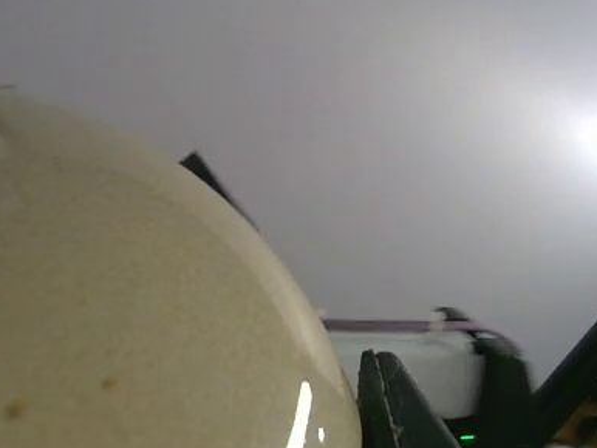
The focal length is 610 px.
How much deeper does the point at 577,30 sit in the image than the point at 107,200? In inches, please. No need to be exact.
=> 26
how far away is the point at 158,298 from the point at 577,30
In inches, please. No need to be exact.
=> 32
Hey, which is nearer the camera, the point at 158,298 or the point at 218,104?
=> point at 158,298
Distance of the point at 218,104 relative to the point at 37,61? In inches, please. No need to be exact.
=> 8
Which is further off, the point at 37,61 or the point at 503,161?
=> point at 503,161
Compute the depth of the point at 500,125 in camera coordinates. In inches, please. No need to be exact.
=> 30
